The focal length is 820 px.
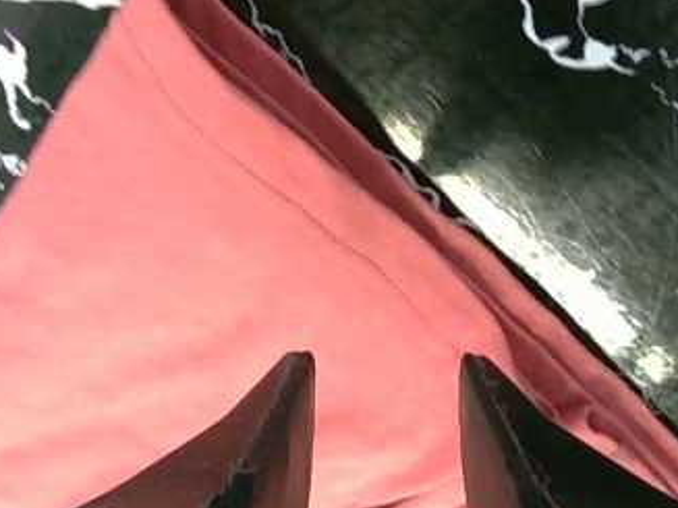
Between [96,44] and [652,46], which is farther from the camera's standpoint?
[96,44]

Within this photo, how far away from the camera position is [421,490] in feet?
0.714

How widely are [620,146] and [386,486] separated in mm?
114

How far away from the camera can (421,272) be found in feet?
0.616

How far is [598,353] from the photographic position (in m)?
0.186

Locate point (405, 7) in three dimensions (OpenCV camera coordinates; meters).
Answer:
(0.013, -0.049, 0.161)

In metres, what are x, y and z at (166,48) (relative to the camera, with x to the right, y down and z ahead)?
(-0.037, -0.045, 0.180)

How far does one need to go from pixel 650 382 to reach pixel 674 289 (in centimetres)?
2.6

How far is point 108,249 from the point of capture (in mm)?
217

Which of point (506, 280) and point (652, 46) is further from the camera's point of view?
point (506, 280)

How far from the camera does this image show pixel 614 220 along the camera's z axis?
0.169 m

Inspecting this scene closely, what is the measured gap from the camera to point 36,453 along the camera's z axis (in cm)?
26.6

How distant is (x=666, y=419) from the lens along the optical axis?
7.47 inches

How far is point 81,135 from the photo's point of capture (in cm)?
20.2

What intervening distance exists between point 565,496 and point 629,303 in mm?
105

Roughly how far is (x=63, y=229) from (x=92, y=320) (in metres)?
0.028

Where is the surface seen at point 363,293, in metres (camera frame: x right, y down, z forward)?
(0.006, 0.009, 0.195)

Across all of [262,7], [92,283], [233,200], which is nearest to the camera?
[262,7]

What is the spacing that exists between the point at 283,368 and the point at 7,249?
12.4 cm

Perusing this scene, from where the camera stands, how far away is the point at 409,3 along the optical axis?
16.1 centimetres

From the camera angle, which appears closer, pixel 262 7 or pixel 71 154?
pixel 262 7

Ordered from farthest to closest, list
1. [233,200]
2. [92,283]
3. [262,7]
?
[92,283], [233,200], [262,7]
